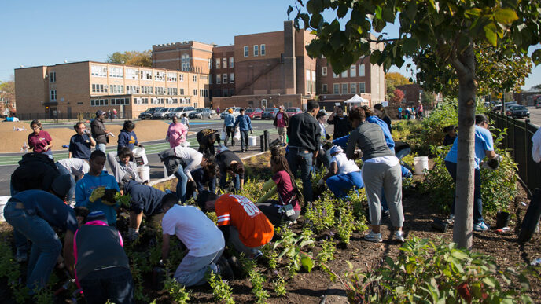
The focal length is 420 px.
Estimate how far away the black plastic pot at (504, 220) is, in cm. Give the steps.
Edges: (501, 211), (501, 228)
Actual span ≈ 24.8 cm
Span in the image = 228 - 211 = 17 px
Depth = focal length × actual span / span in the image = 420 × 24.8 / 17 = 612.7 cm
